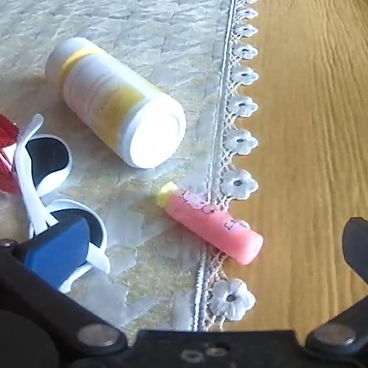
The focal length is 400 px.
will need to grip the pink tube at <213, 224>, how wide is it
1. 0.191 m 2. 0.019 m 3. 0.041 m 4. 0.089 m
2
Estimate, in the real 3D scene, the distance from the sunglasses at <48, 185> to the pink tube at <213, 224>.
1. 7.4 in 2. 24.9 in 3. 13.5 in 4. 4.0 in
4
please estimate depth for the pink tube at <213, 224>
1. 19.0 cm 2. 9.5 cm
1
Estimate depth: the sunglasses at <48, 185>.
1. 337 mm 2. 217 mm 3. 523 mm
2
